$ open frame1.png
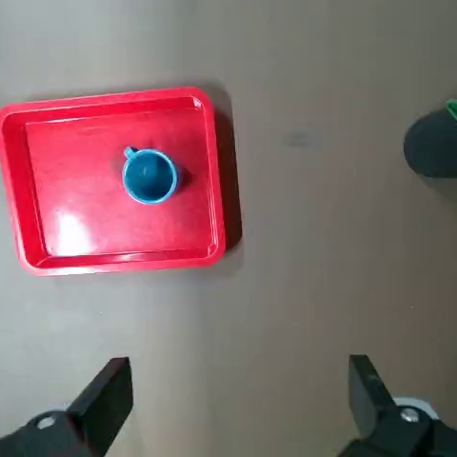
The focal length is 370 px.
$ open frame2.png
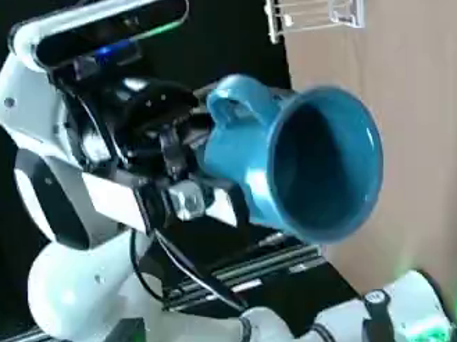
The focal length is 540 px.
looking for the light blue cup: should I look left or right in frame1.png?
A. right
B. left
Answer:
B.
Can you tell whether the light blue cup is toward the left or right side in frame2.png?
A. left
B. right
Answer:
B.
